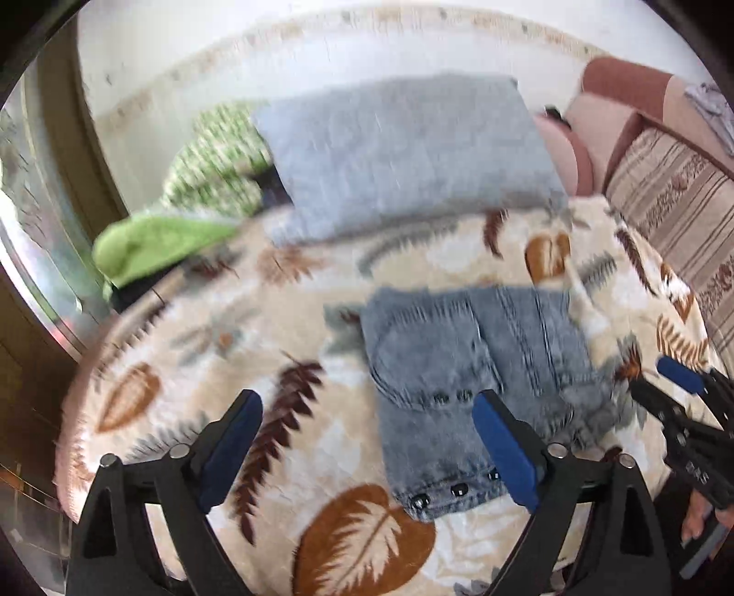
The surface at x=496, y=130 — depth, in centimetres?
46.4 centimetres
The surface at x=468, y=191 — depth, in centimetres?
48.7 centimetres
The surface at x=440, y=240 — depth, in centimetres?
48.8 centimetres
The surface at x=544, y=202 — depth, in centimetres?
51.8 centimetres
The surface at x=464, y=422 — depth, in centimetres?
22.3 centimetres
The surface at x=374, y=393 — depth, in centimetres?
30.0 centimetres
